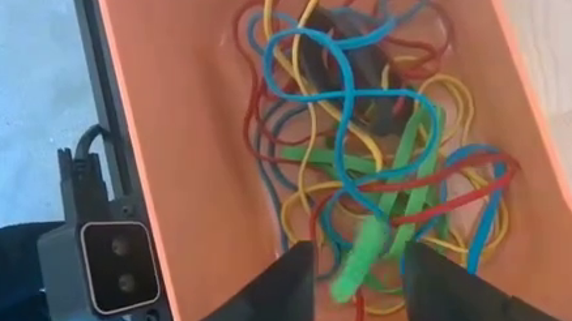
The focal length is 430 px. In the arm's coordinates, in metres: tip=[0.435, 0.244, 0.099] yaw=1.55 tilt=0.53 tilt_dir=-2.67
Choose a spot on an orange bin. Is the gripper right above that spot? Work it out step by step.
Orange bin: at (566, 265)
Spot straight below the gripper: (393, 254)
Gap right in the image ≈ 0.062 m
Gap up in the image ≈ -0.003 m
Image right, in the arm's axes = (cos(yaw), sin(yaw)) = (cos(1.55), sin(1.55)) = (0.021, 1.000)
Image up, in the arm's axes = (-sin(yaw), cos(yaw)) = (-1.000, 0.021)
Move = gap right × image right + gap up × image up = 0.062 × (0.021, 1.000) + (-0.003) × (-1.000, 0.021) = (0.004, 0.062) m
Target = tip + move = (0.435, 0.244) + (0.004, 0.062) = (0.439, 0.306) m
Distance to move = √(0.004² + 0.062²) = 0.062 m
Lined up (within 0.02 m)? 0.062 ≥ 0.02, so no
